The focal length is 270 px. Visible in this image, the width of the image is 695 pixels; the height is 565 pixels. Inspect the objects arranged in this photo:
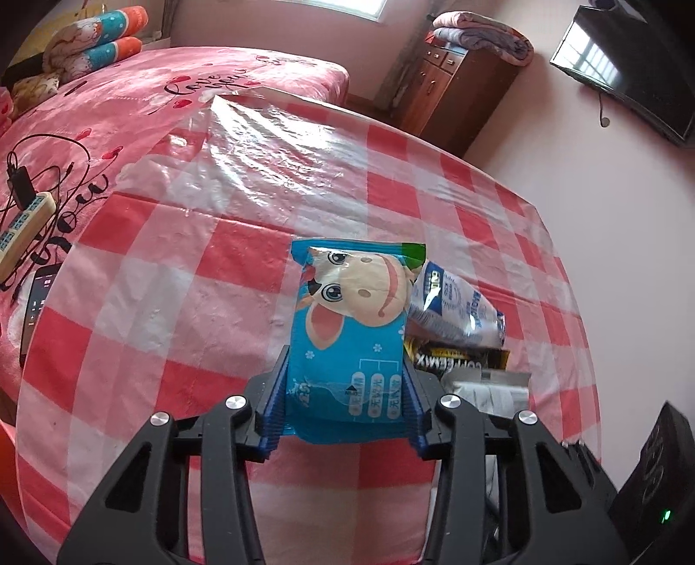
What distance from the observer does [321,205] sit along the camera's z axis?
0.215m

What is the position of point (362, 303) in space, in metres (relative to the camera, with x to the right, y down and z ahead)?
(0.008, 0.008, 0.112)

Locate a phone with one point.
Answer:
[37, 300]

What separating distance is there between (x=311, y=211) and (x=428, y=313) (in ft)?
0.390

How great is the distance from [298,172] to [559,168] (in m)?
1.002

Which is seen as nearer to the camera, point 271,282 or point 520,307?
point 271,282

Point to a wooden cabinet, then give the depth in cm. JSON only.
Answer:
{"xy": [448, 96], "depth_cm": 107.3}

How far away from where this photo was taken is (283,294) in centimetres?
16.2

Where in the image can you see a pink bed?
(130,109)

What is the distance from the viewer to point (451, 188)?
0.310 m

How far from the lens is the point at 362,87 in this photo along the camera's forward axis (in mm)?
1931

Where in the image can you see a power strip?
(26, 226)

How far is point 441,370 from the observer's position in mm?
151

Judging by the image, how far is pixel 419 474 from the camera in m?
0.125

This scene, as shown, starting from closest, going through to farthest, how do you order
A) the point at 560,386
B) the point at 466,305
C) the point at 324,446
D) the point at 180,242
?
the point at 324,446
the point at 180,242
the point at 466,305
the point at 560,386

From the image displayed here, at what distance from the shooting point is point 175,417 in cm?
10.4

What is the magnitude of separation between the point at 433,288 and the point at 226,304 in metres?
0.133

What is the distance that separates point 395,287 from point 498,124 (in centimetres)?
148.0

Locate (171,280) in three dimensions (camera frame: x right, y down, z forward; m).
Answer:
(-0.107, -0.002, 0.141)

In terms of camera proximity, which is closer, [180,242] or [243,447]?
[243,447]

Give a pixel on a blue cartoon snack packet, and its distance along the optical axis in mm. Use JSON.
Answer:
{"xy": [352, 304], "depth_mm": 112}

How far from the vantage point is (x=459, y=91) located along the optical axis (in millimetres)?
1031

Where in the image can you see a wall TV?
(630, 78)
